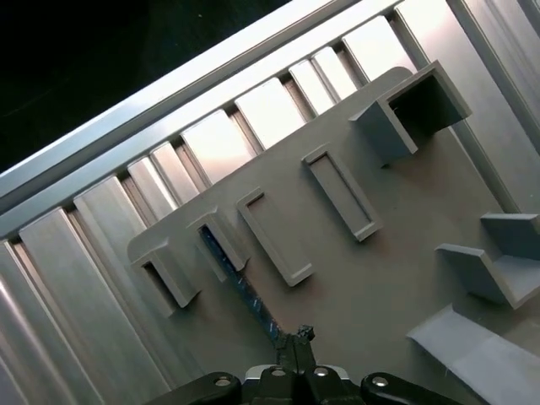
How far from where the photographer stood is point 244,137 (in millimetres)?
211

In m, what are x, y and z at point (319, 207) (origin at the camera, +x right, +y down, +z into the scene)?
(0.031, 0.000, 0.203)

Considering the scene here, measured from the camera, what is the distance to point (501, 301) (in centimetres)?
17.2

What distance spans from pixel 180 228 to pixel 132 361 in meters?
0.089

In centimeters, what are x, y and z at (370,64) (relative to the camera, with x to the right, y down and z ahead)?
(6.5, -9.0, 21.0)

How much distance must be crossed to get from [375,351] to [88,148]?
0.217 meters

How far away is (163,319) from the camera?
205mm

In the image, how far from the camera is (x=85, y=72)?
104.0cm

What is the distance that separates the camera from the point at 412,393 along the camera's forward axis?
0.329 ft

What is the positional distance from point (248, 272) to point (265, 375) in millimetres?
93

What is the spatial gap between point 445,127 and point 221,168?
141 millimetres

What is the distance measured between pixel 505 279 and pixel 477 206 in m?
0.046

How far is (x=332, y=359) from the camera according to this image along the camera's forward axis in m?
0.203

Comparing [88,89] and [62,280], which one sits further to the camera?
[88,89]

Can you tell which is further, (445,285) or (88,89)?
(88,89)

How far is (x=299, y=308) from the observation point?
202mm

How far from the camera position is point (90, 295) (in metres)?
0.205

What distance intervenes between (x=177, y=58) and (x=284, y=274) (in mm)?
1030

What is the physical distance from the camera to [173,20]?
1.047m

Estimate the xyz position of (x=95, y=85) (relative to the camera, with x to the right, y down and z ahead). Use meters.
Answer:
(-0.542, -0.380, 1.037)
